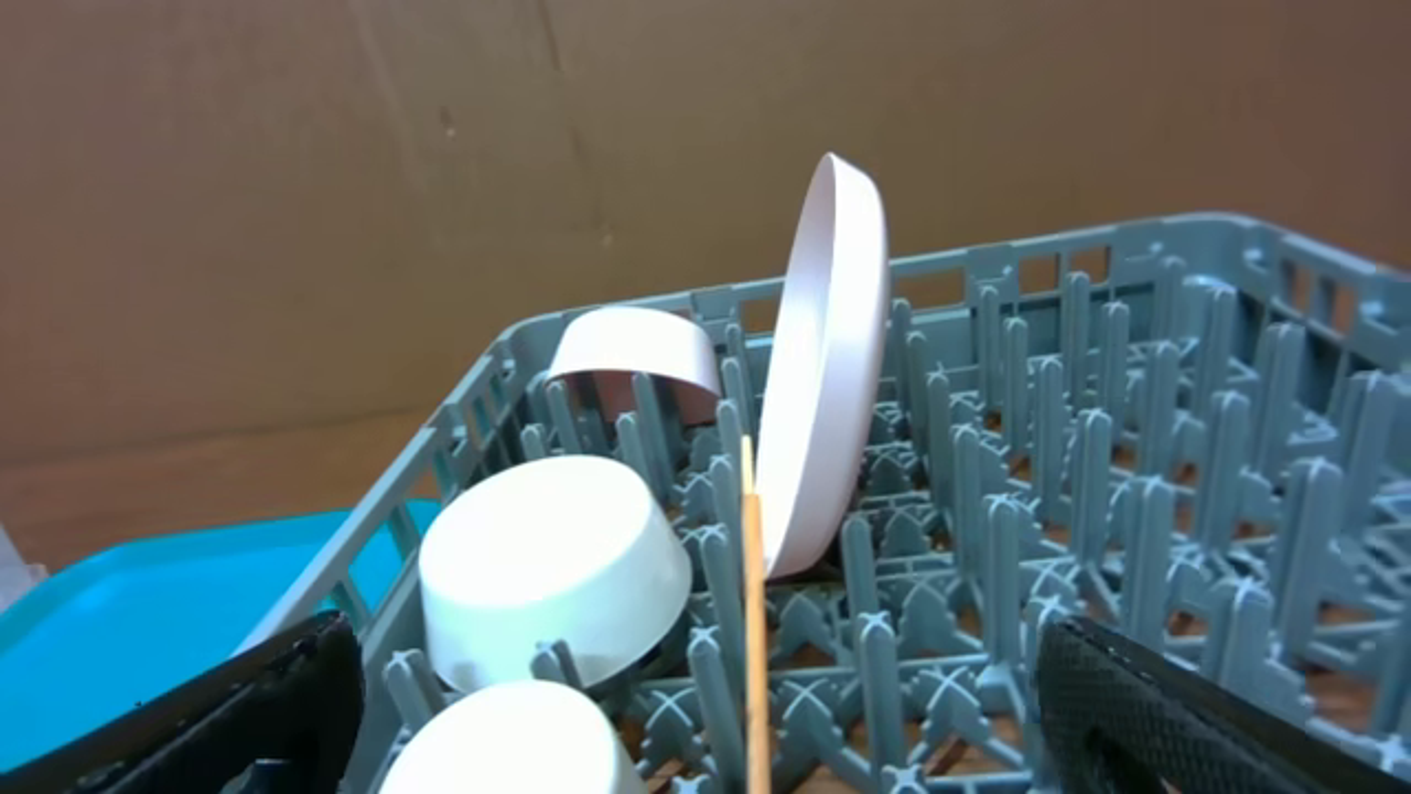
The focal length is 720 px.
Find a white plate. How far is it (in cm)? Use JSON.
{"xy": [830, 331], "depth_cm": 22.6}
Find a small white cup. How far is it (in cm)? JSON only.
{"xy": [552, 561], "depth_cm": 27.4}
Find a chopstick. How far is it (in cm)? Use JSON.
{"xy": [757, 647], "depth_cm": 25.9}
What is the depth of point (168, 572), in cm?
50.0
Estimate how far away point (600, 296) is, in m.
0.62
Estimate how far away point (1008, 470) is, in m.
0.42
